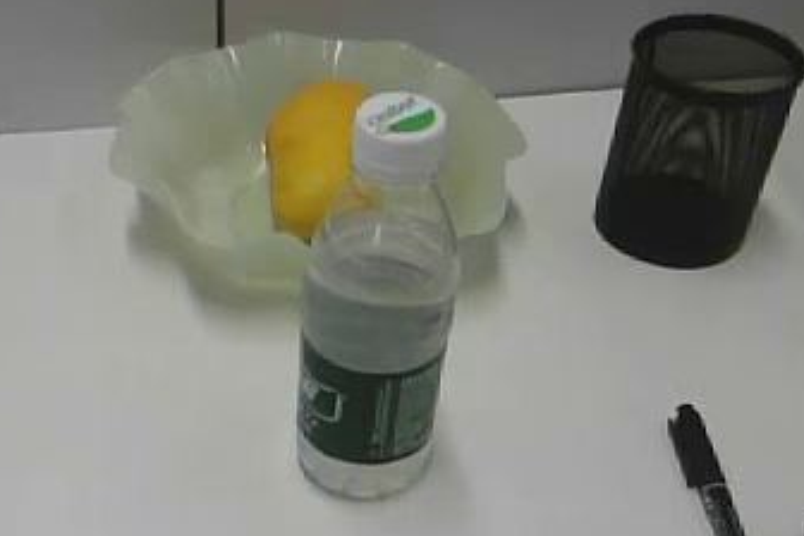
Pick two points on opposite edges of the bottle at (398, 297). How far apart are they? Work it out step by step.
Actual size ≈ 5.5 cm
Edge pixels: (305, 282), (451, 307)
Size in pixels = √((451 − 305)² + (307 − 282)²) = 148 px
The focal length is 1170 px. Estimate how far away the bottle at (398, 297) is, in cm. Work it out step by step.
Distance = focal length × actual size / size in pixels = 1170 × 5.5 / 148 = 43.5 cm
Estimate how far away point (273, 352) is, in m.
0.570
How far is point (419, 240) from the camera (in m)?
0.419
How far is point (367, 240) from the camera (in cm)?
42.0
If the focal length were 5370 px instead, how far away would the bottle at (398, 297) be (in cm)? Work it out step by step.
Distance = focal length × actual size / size in pixels = 5370 × 5.5 / 148 = 199.6 cm
